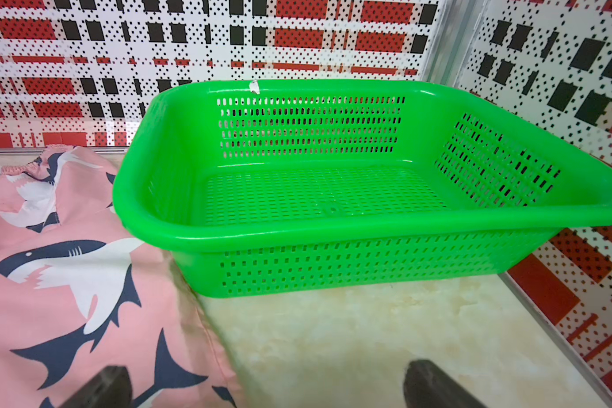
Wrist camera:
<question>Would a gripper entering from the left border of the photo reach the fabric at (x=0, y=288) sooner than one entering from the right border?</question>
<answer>yes</answer>
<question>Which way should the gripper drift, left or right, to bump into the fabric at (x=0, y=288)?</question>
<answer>left</answer>
